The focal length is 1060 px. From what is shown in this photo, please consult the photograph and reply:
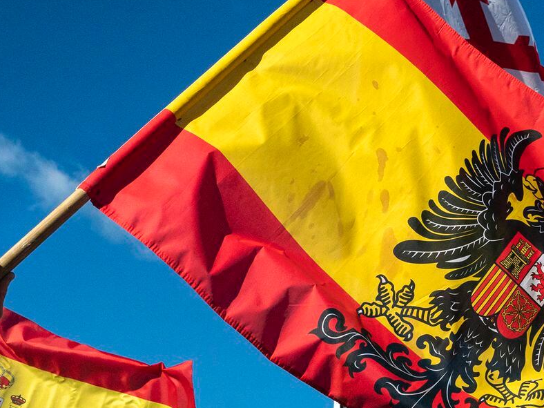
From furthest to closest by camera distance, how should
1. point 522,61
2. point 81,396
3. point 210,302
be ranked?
1. point 81,396
2. point 522,61
3. point 210,302

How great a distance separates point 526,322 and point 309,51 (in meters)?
1.59

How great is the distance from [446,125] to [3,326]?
6743 millimetres

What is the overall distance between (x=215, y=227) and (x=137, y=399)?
665cm

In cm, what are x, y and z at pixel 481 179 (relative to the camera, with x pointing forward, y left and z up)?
(496, -99, 12)

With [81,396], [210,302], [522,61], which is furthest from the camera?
[81,396]

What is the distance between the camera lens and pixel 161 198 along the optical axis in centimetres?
445

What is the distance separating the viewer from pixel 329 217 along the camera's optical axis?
474 cm

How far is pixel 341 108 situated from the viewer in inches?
193

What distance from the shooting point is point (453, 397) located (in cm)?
454

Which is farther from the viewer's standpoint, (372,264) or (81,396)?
(81,396)

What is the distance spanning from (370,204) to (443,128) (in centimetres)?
55

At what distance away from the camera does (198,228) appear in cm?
446

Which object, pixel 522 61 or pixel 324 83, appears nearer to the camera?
pixel 324 83

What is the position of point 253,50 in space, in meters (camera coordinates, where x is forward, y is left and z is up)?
(4.76, 0.07, 0.67)

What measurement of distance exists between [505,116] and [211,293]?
5.66 feet

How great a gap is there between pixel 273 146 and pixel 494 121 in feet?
3.71

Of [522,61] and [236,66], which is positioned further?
[522,61]

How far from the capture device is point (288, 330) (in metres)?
4.45

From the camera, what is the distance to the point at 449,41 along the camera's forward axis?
16.9 ft

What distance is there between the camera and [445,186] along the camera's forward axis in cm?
491

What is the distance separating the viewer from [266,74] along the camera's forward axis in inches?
189

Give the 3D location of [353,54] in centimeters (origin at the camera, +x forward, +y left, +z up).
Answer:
(497, -38, 70)
